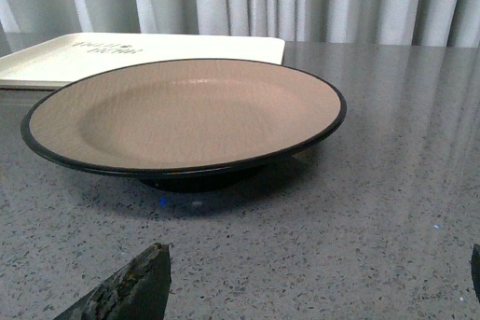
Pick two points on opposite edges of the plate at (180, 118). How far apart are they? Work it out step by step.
Real size ≈ 20.6 cm
Edges: (21, 125), (345, 111)
Apparent size = √((345 - 21)² + (125 - 111)²) = 324 px
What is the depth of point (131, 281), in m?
0.080
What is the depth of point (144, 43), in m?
0.659
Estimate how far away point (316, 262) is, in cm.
19.9
